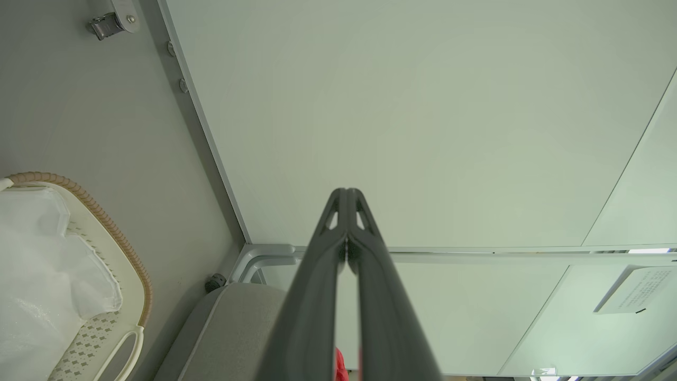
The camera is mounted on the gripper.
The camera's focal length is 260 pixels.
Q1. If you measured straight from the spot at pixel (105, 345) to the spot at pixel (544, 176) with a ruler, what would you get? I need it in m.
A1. 1.003 m

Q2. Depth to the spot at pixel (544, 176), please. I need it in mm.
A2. 683 mm

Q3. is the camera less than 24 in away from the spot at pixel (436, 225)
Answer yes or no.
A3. no

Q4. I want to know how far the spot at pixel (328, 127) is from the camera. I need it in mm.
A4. 678 mm

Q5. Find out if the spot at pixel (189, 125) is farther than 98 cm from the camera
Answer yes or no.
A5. no

